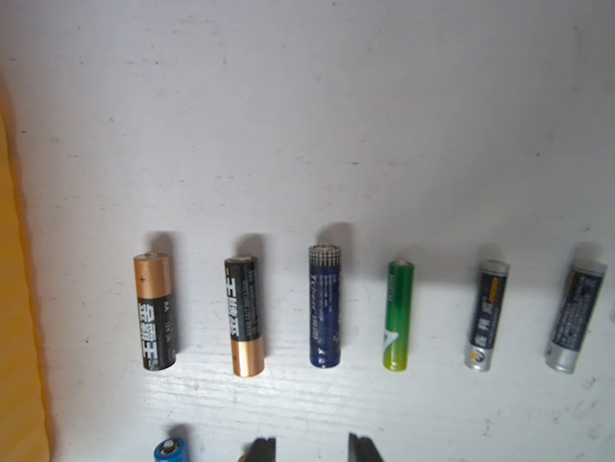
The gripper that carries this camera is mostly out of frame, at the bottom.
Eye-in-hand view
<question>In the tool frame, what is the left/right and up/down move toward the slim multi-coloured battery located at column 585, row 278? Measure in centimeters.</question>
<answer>10.3 cm right; 2.8 cm up</answer>
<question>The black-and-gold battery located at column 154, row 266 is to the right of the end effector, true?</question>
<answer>No</answer>
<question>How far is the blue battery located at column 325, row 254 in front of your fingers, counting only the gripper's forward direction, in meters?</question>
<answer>0.054 m</answer>
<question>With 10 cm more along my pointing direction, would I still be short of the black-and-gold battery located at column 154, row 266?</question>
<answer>No</answer>
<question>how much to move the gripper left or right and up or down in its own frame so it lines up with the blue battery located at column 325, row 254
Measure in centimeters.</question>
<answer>0.6 cm right; 3.4 cm up</answer>
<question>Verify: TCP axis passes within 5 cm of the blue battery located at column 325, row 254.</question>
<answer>Yes</answer>
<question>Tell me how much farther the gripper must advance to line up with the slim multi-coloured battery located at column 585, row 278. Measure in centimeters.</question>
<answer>4.7 cm</answer>
